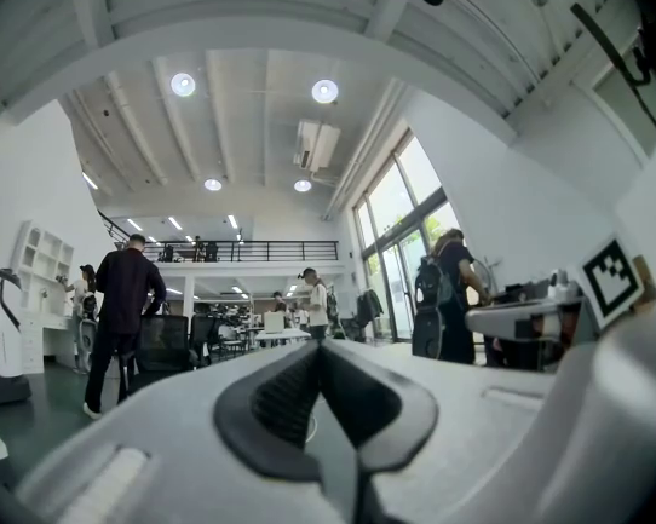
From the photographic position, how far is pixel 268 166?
5.290 m

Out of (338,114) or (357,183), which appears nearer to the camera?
(338,114)

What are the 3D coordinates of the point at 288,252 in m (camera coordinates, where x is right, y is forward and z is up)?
(-1.313, 6.012, 0.321)

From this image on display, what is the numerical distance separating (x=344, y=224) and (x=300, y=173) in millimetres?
2302

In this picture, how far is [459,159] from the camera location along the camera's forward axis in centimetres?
214.1

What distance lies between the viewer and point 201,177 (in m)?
5.191

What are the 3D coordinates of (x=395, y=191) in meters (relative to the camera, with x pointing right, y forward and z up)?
(1.638, 4.117, 1.671)

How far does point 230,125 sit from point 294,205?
3.462m

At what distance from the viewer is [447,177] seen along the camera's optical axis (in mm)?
2375

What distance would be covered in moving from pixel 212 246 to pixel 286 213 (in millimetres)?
2846

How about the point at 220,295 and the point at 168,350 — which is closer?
the point at 168,350

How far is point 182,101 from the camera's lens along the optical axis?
266.7 centimetres

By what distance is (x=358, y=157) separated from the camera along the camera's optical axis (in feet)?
13.810

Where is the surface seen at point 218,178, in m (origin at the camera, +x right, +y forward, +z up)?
(-3.877, 5.445, 2.964)

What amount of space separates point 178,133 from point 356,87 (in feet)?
15.592

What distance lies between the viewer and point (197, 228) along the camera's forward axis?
6.515m

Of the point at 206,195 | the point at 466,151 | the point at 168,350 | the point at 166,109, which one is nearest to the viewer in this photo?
the point at 168,350

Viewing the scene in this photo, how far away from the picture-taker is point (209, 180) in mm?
4206

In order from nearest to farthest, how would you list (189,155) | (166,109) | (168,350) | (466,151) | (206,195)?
1. (168,350)
2. (466,151)
3. (166,109)
4. (189,155)
5. (206,195)

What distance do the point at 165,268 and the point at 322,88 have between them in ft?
20.819

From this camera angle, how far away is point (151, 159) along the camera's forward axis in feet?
11.906

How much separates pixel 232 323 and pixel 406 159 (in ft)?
20.012
